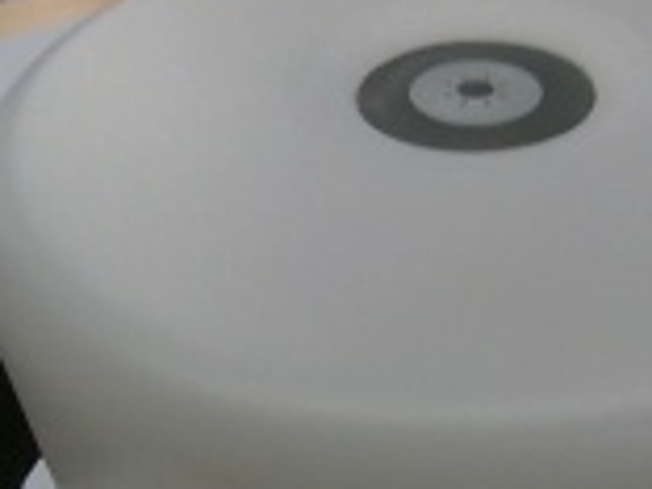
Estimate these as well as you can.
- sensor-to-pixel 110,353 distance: 1.9 in
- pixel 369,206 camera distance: 2.1 in
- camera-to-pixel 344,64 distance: 2.6 in
